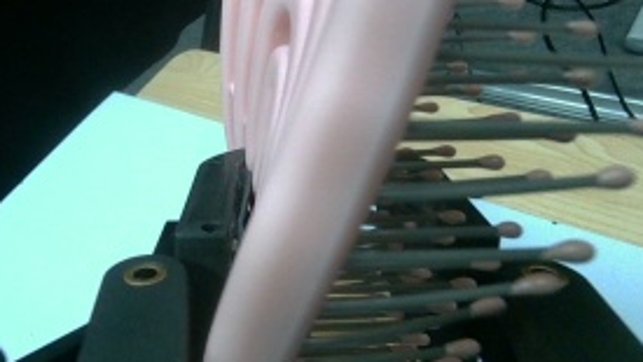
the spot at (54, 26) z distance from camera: 39.8 in
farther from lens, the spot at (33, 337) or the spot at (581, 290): The spot at (33, 337)
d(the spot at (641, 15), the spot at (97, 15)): 48.1 in
